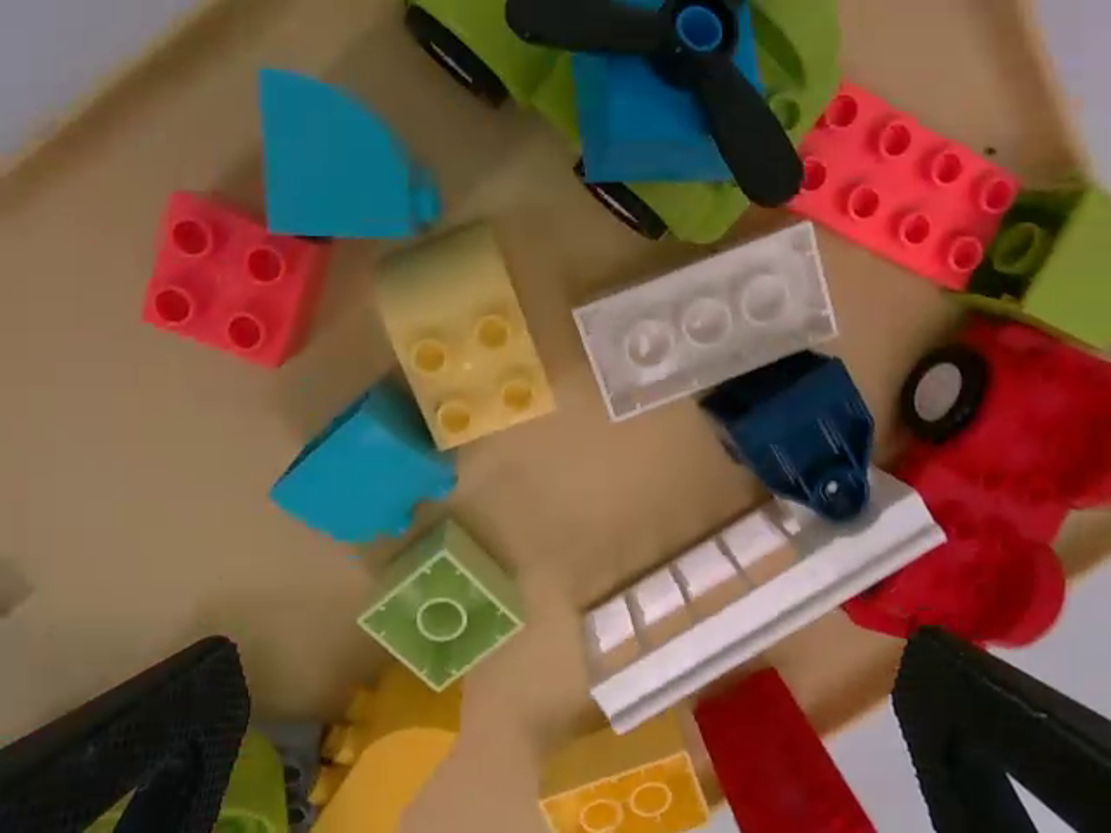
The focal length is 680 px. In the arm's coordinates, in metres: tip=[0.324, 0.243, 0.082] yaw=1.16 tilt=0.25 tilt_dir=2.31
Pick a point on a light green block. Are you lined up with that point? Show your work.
Light green block: pixel (443, 606)
Spot straight below the gripper: (534, 458)
Offset right in the picture: about -0.027 m
Offset up in the picture: about -0.037 m
Picture right, in the arm's axes = (cos(yaw), sin(yaw)) = (cos(1.16), sin(1.16)) = (0.399, 0.917)
Picture up, in the arm's axes = (-sin(yaw), cos(yaw)) = (-0.917, 0.399)
Move = offset right * picture right + offset up * picture up = -0.027 * (0.399, 0.917) + (-0.037) * (-0.917, 0.399) = (0.023, -0.040) m
Target = tip + move = (0.324, 0.243) + (0.023, -0.040) = (0.347, 0.203) m
Distance to move = sqrt(0.023^2 + (-0.040)^2) = 0.046 m
Lined up (within 0.02 m)? 0.046 >= 0.02, so no
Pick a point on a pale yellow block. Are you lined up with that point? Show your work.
Pale yellow block: pixel (464, 330)
Spot straight below the gripper: (534, 458)
Offset right in the picture: about -0.018 m
Offset up in the picture: about 0.039 m
Picture right, in the arm's axes = (cos(yaw), sin(yaw)) = (cos(1.16), sin(1.16)) = (0.399, 0.917)
Picture up, in the arm's axes = (-sin(yaw), cos(yaw)) = (-0.917, 0.399)
Move = offset right * picture right + offset up * picture up = -0.018 * (0.399, 0.917) + 0.039 * (-0.917, 0.399) = (-0.043, -0.001) m
Target = tip + move = (0.324, 0.243) + (-0.043, -0.001) = (0.281, 0.242) m
Distance to move = sqrt((-0.043)^2 + (-0.001)^2) = 0.043 m
Lined up (within 0.02 m)? 0.043 >= 0.02, so no
